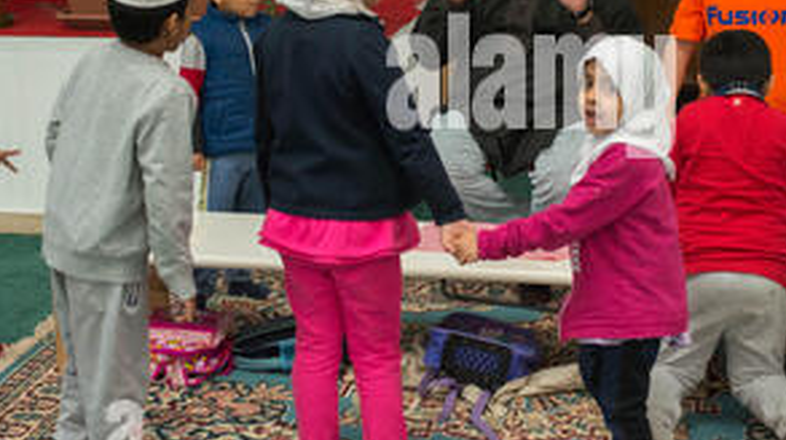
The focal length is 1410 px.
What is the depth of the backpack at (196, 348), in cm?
370.7
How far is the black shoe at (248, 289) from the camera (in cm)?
435.9
